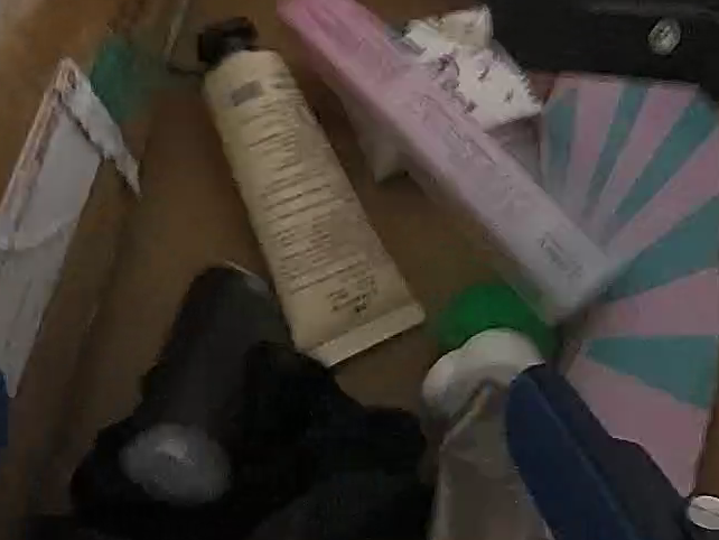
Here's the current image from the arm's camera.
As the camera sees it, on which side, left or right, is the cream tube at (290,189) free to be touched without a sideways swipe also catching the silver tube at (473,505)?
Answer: left
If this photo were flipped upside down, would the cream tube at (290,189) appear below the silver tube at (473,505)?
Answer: yes
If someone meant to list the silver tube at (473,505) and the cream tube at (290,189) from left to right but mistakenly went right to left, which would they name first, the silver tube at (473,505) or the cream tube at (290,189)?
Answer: the silver tube
